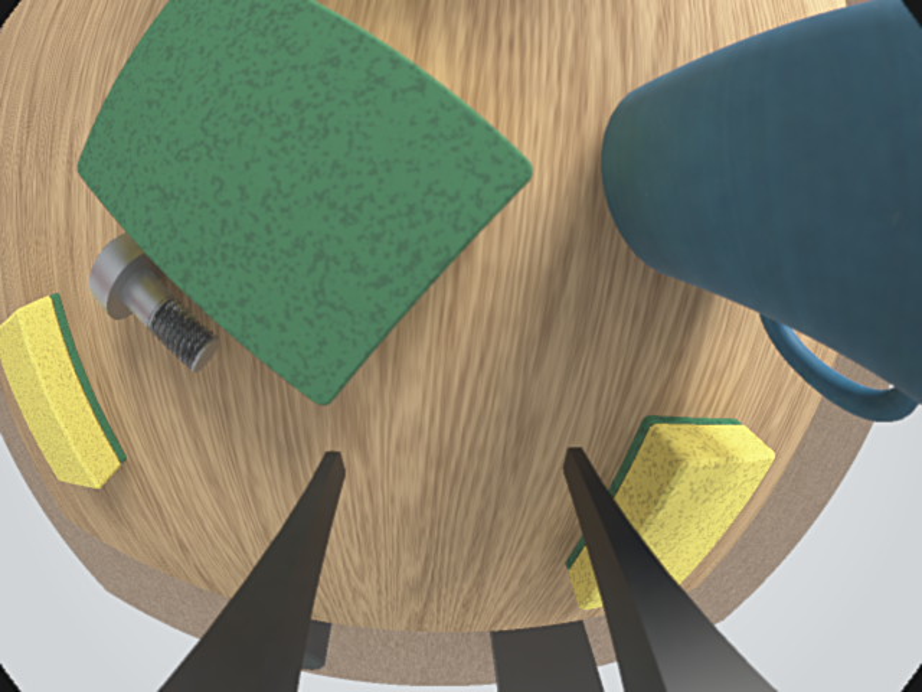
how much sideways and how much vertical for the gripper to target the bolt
10.0 cm to the left, then 5.1 cm up
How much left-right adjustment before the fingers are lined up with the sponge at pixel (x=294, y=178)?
3.1 cm to the left
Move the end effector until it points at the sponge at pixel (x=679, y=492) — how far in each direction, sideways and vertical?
8.6 cm to the right, then 2.4 cm down
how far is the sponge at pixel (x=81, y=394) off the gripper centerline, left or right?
20.0 cm to the left
